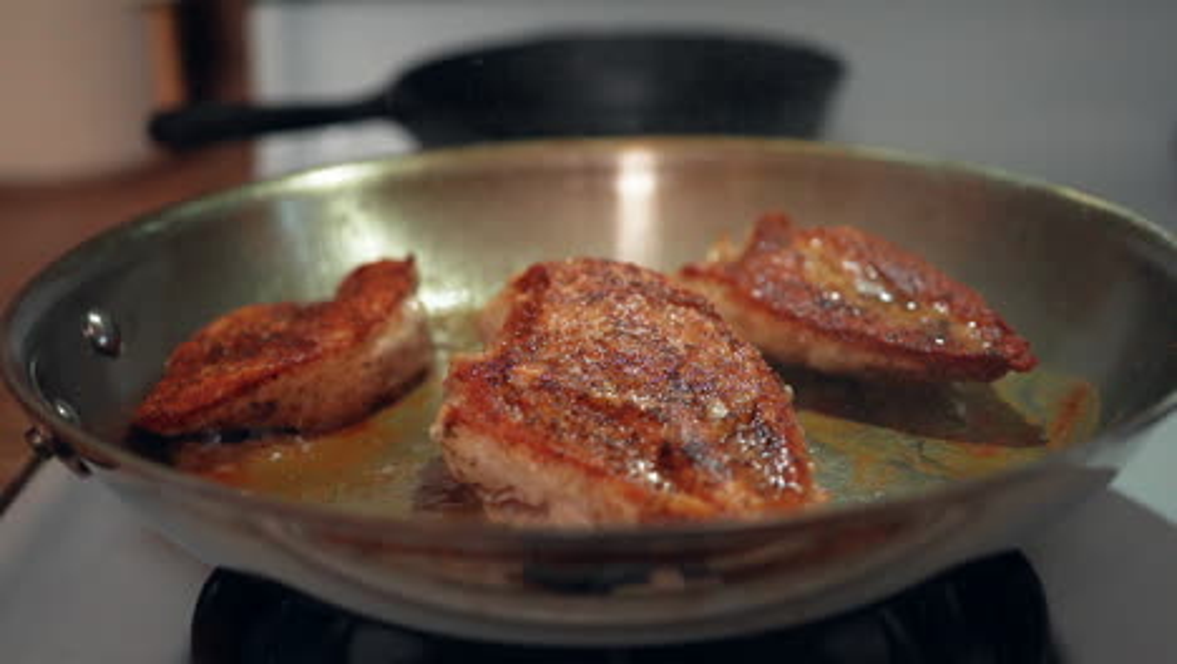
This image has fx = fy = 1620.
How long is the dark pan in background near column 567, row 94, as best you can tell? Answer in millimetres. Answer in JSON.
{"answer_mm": 381}
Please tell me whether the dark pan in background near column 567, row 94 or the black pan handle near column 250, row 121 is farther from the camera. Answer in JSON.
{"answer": "dark pan in background"}
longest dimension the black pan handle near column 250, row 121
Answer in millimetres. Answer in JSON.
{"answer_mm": 110}
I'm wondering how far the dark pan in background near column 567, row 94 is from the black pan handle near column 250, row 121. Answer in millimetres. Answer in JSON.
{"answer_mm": 231}
